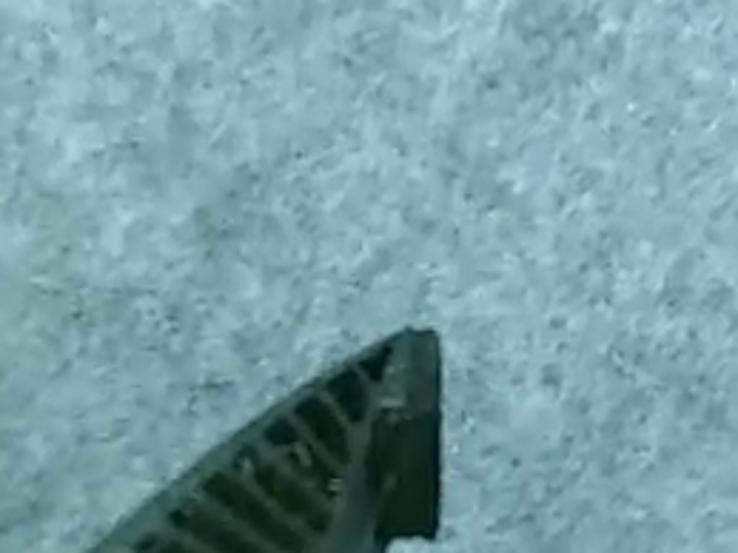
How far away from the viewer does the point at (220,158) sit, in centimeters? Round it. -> 15cm
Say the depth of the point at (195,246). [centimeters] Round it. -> 15cm
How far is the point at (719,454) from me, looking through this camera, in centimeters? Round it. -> 15cm
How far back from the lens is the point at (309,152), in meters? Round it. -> 0.15m
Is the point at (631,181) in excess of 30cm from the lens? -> Nope
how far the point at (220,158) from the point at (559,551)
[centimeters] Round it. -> 6cm
